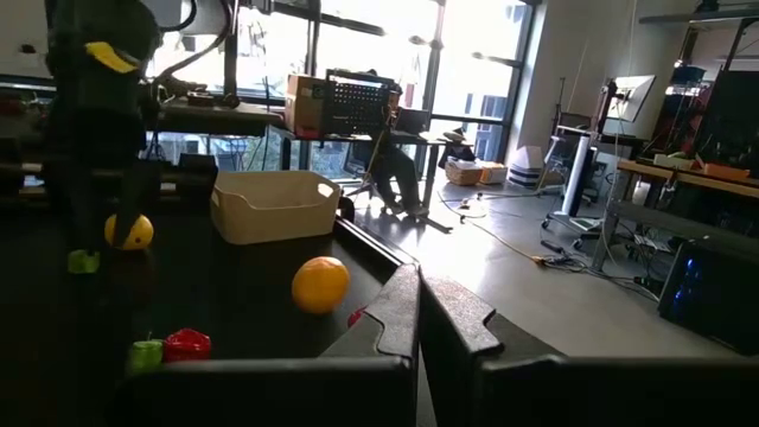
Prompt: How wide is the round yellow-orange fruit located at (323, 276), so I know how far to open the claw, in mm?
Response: 65 millimetres.

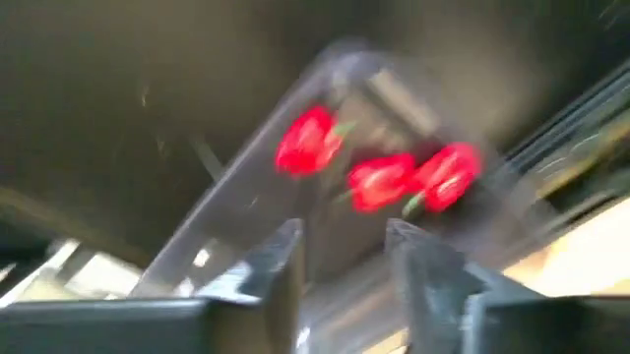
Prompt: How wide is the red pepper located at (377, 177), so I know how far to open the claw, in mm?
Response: 37 millimetres.

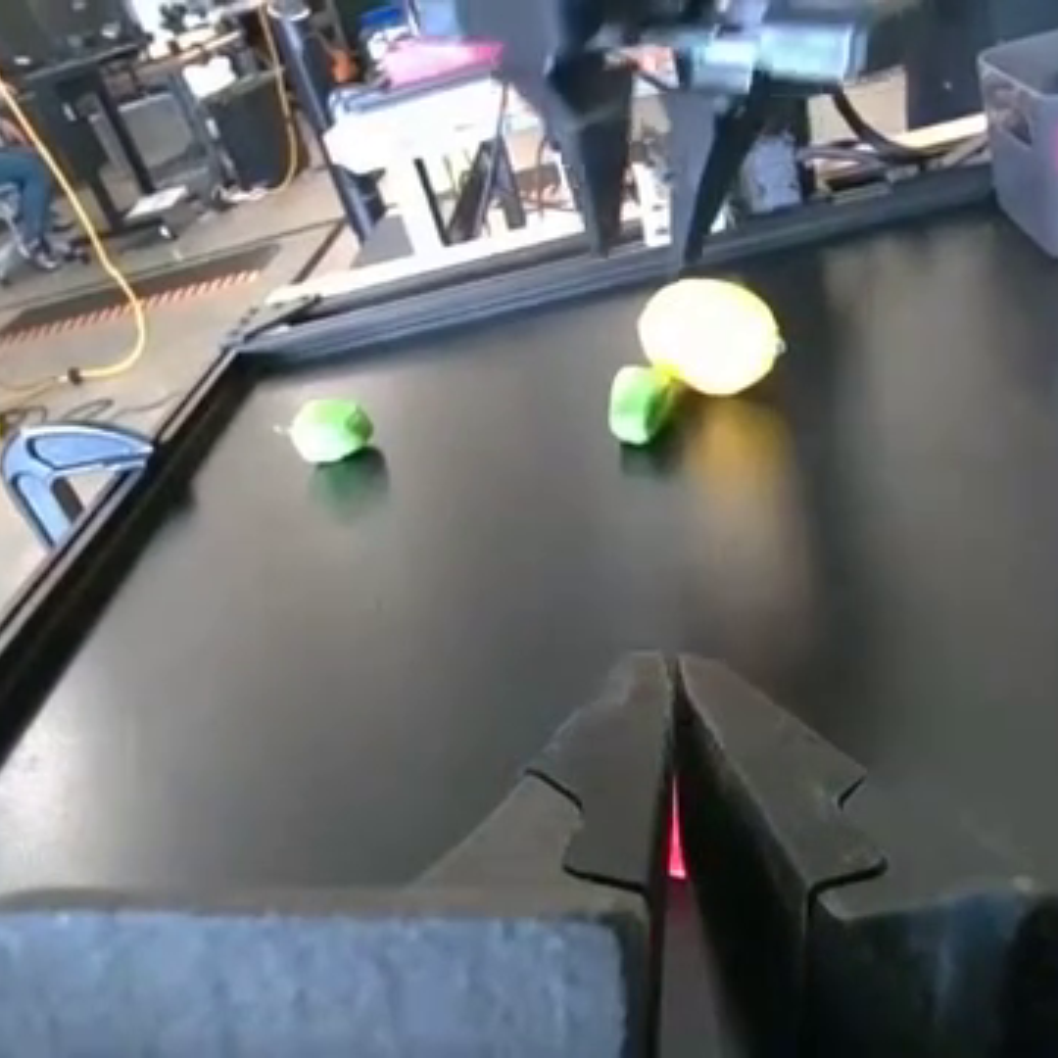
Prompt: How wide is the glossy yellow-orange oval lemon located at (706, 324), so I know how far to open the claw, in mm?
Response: 62 millimetres.

